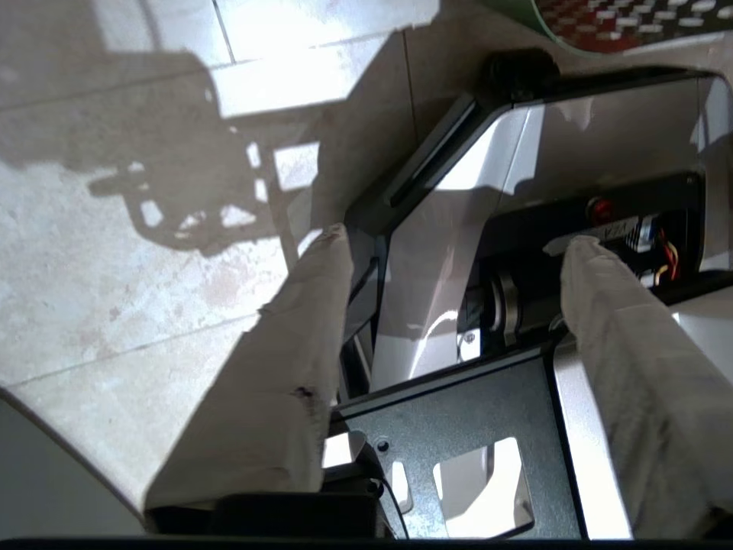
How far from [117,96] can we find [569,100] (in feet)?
1.64

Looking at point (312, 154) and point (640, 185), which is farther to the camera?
point (312, 154)

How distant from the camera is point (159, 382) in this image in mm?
812

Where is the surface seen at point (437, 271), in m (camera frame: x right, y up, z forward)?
(0.074, 0.004, 0.510)

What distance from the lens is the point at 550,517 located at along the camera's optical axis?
32.7 cm

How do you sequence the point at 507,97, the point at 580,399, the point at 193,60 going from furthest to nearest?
1. the point at 193,60
2. the point at 507,97
3. the point at 580,399

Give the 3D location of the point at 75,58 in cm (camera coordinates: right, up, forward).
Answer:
(-31.9, 24.0, 58.2)

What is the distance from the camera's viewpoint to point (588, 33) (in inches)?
16.08

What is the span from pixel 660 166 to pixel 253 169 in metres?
0.49

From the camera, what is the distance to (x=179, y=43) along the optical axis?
590 millimetres

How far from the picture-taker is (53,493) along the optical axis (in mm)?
790

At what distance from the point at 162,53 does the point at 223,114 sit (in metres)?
0.09

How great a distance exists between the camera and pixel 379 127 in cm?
67.8

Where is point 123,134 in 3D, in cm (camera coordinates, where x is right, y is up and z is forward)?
(-28.8, 16.8, 62.3)

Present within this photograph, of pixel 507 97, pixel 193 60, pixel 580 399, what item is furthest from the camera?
pixel 193 60

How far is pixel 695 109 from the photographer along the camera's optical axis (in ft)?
1.55

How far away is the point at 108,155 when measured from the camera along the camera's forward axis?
2.072 ft

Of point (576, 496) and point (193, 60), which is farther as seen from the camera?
point (193, 60)

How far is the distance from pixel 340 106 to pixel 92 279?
40.7 centimetres

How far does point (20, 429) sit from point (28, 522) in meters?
0.13

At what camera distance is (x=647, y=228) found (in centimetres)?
56.0

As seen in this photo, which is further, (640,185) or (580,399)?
(640,185)

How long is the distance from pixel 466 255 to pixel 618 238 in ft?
0.64
